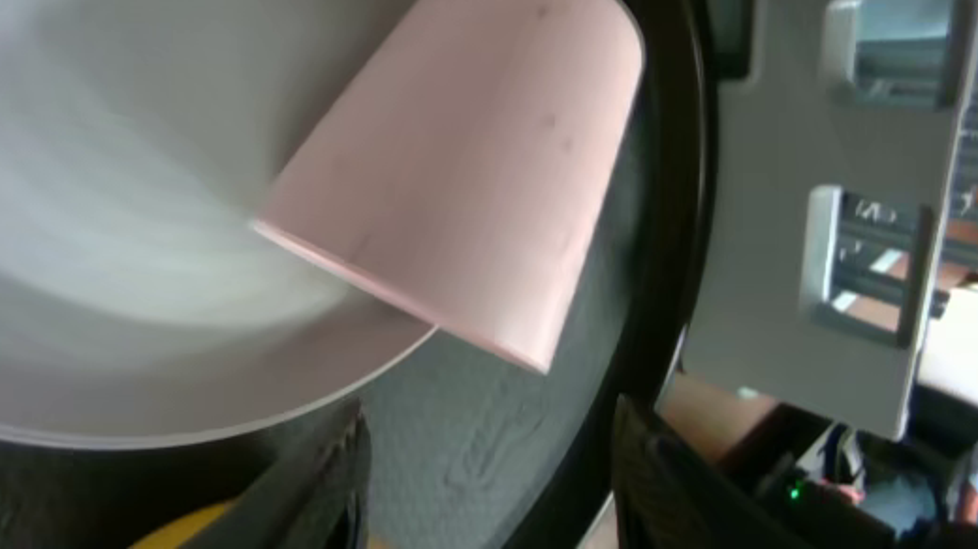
> Am I, at my fingertips, closer than 160 millimeters to the plate at 81,155?
a. No
b. Yes
b.
